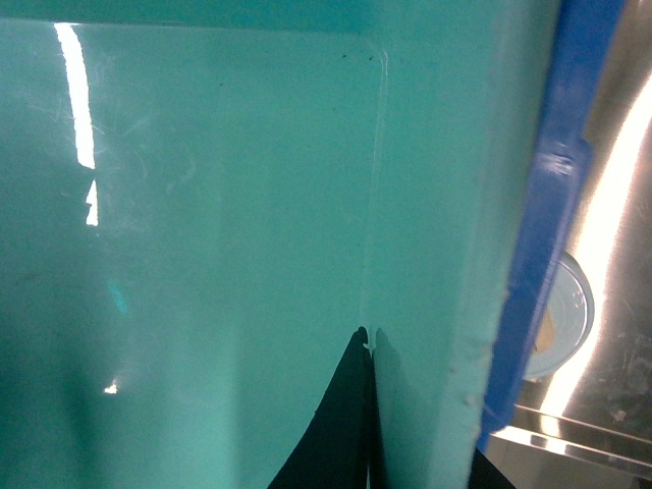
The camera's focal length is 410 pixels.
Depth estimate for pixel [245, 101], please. 5.3 in
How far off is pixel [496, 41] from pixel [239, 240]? 4.1 in
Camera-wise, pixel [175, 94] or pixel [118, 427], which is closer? pixel [175, 94]
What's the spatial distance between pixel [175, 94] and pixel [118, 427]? 5.3 in
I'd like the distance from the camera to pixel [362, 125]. 5.2 in
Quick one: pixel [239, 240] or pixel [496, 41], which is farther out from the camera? pixel [239, 240]
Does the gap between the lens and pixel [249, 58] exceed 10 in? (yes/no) no
